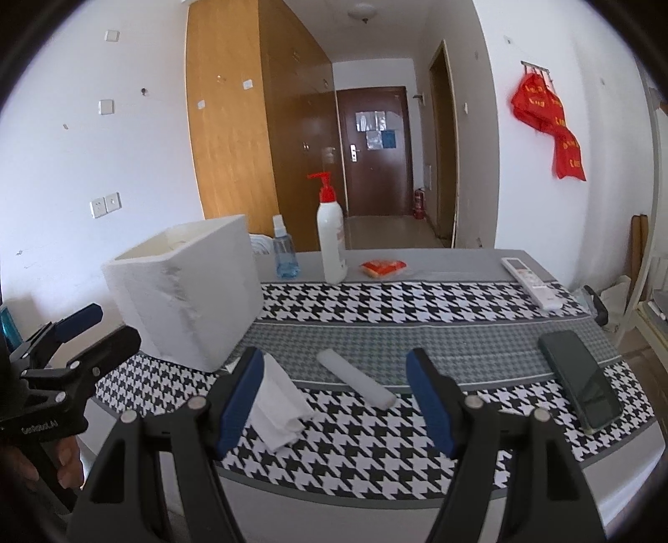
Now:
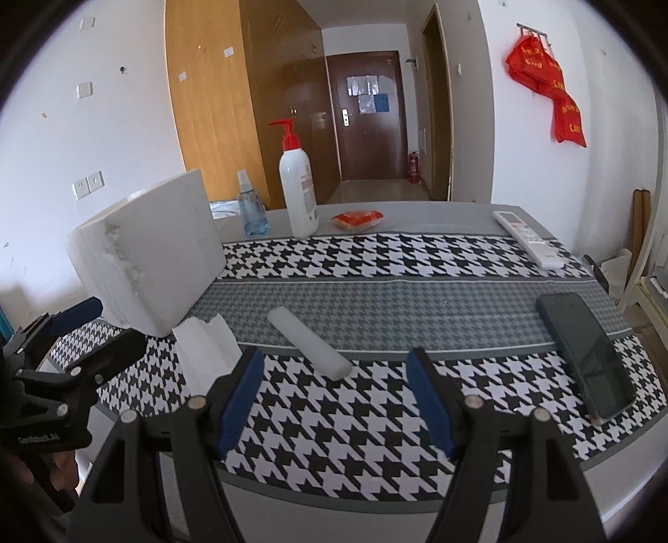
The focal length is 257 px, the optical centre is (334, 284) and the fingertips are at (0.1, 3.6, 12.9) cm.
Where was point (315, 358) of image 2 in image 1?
[365, 393]
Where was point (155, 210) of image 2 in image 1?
[209, 254]
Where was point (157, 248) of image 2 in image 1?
[211, 290]
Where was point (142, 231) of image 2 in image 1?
[199, 274]
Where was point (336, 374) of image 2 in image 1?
[383, 404]
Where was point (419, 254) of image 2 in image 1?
[440, 301]
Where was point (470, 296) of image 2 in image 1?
[484, 338]
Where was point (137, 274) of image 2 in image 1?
[194, 314]
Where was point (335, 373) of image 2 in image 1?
[382, 404]
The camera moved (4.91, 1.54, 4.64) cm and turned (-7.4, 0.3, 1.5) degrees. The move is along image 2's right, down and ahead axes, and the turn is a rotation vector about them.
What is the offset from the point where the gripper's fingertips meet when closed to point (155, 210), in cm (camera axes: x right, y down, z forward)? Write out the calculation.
In image 1: (209, 254)
Lens distortion: too large to triangulate
Estimated depth ≈ 22.7 cm
Right of the camera ≈ -20.1 cm
Down from the camera ≈ -8.3 cm
Offset = (right, down, depth) - fingertips = (-20.1, -8.3, 22.7) - (0.1, 3.6, 12.9) = (-20.2, -11.9, 9.8) cm
Between the fingers? no
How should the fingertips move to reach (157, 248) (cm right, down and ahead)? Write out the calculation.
In image 1: (211, 290)
Lens distortion: too large to triangulate
Estimated depth ≈ 23.7 cm
Right of the camera ≈ -20.0 cm
Down from the camera ≈ -4.1 cm
Offset = (right, down, depth) - fingertips = (-20.0, -4.1, 23.7) - (0.1, 3.6, 12.9) = (-20.1, -7.7, 10.8) cm
Between the fingers? no
